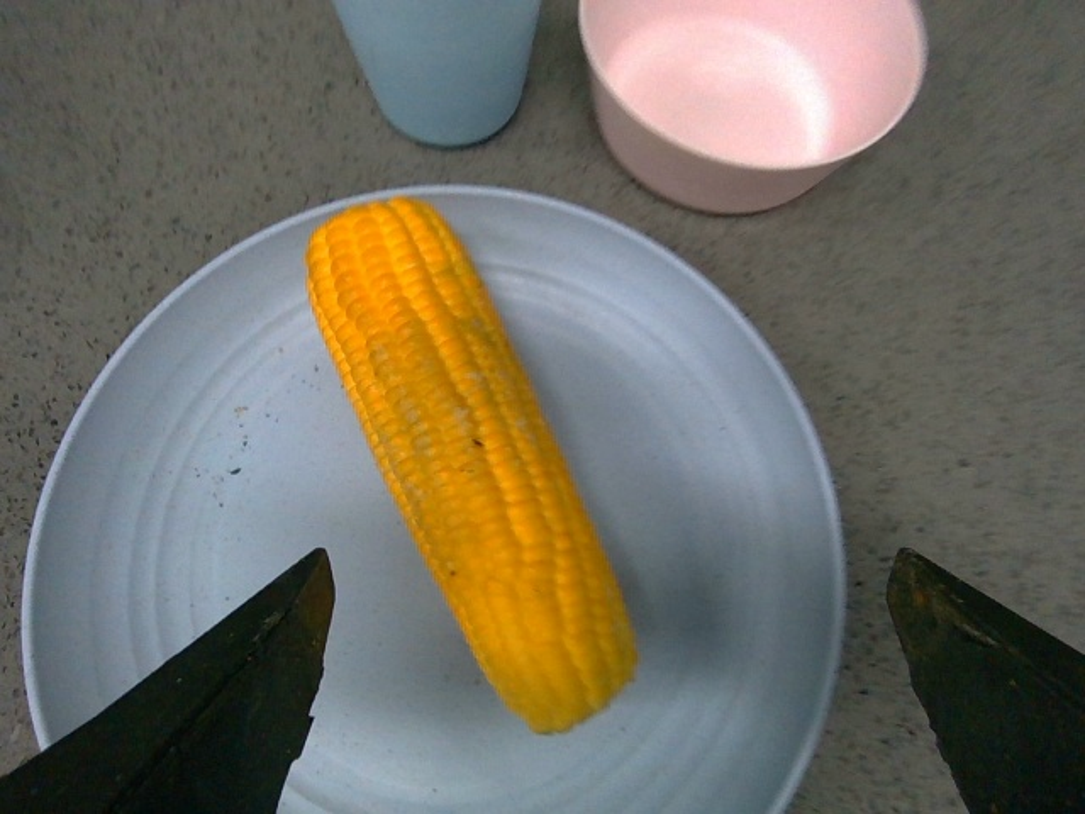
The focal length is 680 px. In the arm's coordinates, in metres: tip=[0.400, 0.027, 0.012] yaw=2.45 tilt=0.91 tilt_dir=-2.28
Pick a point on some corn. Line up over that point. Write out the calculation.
Corn: pixel (434, 380)
Where the gripper would land: (566, 614)
Offset right in the picture ≈ -0.035 m
Offset up in the picture ≈ 0.057 m
Picture right, in the arm's axes = (cos(yaw), sin(yaw)) = (cos(2.45), sin(2.45)) = (-0.770, 0.638)
Picture up, in the arm's axes = (-sin(yaw), cos(yaw)) = (-0.638, -0.770)
Move = offset right × picture right + offset up × picture up = -0.035 × (-0.770, 0.638) + 0.057 × (-0.638, -0.770) = (-0.009, -0.066) m
New position = tip + move = (0.400, 0.027) + (-0.009, -0.066) = (0.391, -0.039) m
Distance to move = √((-0.009)² + (-0.066)²) = 0.067 m
Lined up before the move (within 0.02 m)? 0.067 ≥ 0.02, so no
